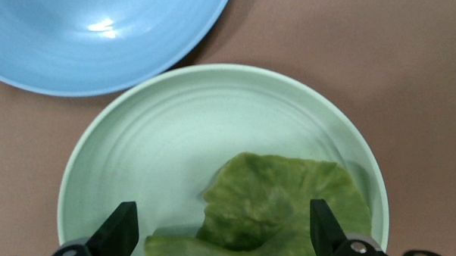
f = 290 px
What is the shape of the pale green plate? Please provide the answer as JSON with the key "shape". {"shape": "round"}
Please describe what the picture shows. The picture shows a gripper above a green leaf resting on a pale green plate, with part of a blue dish nearby on a brown surface.
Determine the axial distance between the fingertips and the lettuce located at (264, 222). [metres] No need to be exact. 0.02 metres
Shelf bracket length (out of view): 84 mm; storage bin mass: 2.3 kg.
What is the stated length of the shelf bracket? 84 mm
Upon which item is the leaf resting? The leaf is resting on the pale green plate.
